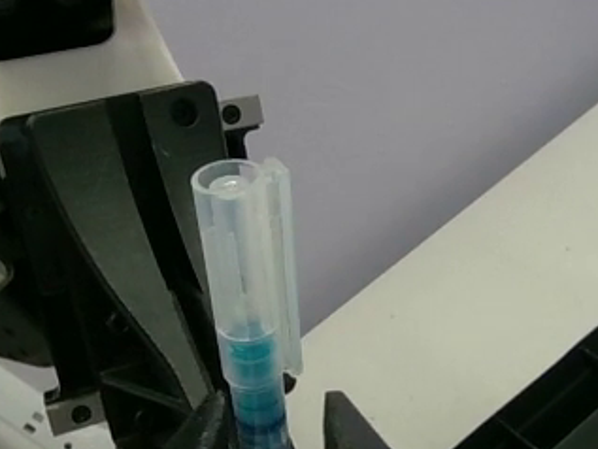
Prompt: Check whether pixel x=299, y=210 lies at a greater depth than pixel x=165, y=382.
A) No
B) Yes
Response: B

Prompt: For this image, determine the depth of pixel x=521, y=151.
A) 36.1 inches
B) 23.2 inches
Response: A

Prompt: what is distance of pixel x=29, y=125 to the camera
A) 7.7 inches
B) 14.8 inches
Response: A

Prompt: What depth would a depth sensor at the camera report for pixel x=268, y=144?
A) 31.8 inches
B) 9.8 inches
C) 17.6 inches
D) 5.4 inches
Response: A

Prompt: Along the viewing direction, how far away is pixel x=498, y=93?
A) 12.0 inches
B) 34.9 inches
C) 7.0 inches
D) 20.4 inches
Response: B

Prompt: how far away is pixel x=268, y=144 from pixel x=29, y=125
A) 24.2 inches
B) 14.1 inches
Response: A

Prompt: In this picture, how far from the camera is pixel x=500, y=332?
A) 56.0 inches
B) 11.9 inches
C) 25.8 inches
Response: C

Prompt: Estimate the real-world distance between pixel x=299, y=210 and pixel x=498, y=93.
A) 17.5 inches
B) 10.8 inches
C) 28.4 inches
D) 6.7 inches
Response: B

